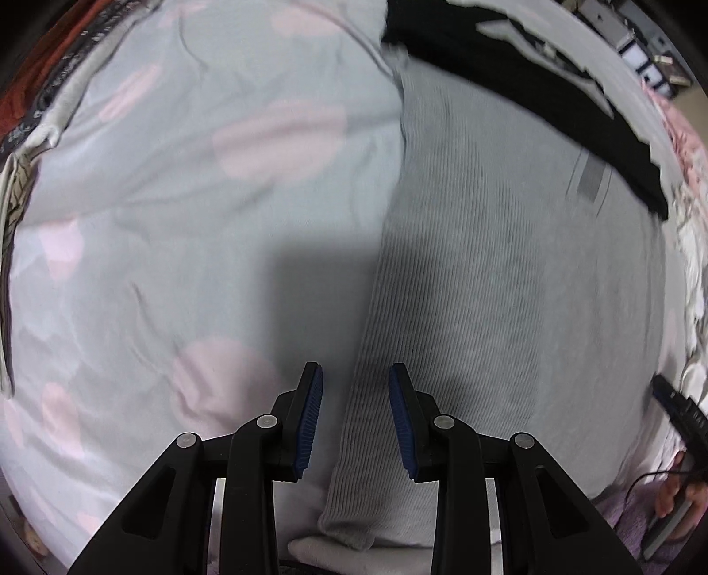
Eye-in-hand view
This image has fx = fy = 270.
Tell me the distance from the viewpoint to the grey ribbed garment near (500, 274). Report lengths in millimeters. 130 mm
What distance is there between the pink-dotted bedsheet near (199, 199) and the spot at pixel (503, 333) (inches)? 7.0 in
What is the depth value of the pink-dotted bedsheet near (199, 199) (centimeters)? 12.3 cm
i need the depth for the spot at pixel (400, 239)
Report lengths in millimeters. 128 mm
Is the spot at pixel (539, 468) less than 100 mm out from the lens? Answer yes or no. yes
